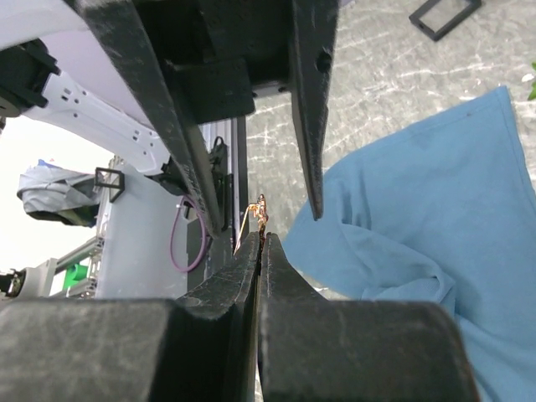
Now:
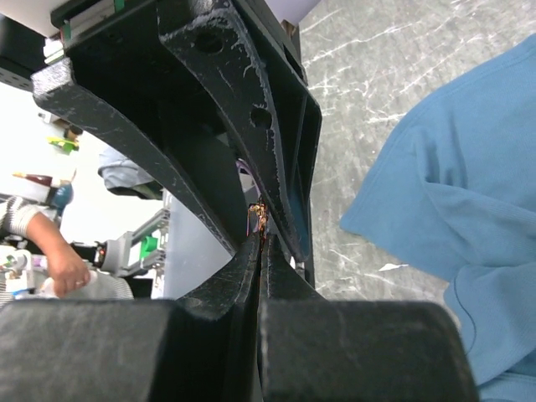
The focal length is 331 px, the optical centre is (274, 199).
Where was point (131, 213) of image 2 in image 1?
[52, 241]
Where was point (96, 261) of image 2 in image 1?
[11, 291]
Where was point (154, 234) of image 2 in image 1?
[83, 263]
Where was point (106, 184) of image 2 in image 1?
[26, 208]
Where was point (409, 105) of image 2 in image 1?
[332, 161]
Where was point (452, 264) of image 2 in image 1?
[359, 286]
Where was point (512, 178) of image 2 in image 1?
[399, 223]
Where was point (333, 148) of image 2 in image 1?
[271, 190]
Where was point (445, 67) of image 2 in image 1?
[358, 136]
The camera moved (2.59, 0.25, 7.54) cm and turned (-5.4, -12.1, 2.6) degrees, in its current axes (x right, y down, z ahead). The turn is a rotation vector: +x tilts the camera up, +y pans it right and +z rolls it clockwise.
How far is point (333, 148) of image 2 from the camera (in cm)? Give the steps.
In image 1: (271, 190)
Lens distortion: small
With the camera's turn undone = (271, 190) rotated by (5.4, 12.1, -2.6) degrees = (341, 157)
Parallax in y = 157 - 148 = 9 px, too small to triangulate
Estimated depth ≈ 48.4 cm
